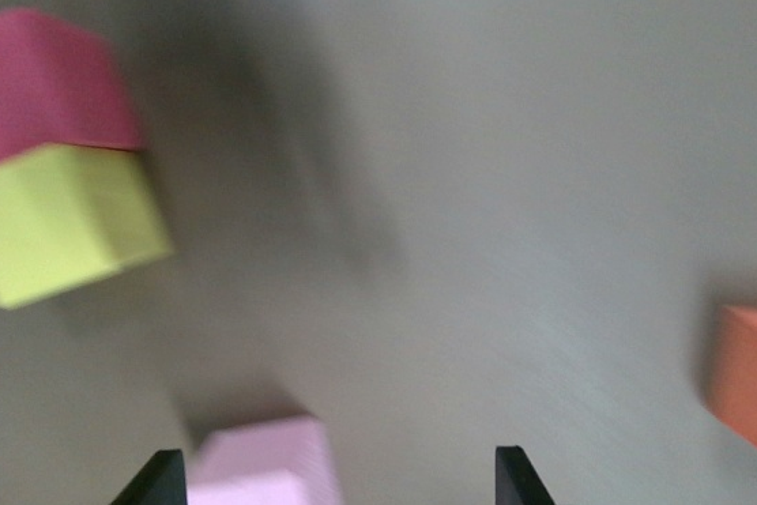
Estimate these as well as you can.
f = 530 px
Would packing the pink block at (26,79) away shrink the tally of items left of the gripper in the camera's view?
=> yes
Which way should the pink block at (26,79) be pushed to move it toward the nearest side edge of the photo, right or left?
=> left
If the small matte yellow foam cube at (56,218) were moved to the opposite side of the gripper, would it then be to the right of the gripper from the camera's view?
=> yes
